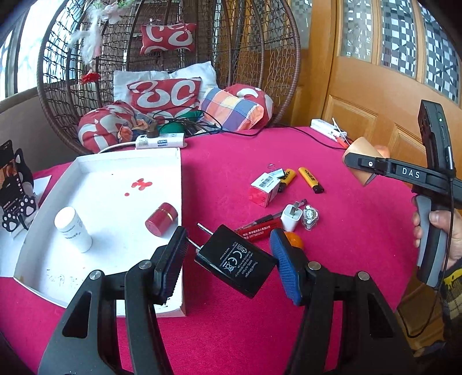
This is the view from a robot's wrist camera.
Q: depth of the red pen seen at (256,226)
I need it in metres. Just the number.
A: 0.235
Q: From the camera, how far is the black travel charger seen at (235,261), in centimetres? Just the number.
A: 9.9
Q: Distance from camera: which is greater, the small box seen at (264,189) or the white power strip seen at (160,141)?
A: white power strip
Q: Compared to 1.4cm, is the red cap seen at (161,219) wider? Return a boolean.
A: true
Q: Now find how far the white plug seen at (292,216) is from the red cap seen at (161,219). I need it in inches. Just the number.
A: 7.0
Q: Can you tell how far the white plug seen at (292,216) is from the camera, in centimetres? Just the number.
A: 23.8
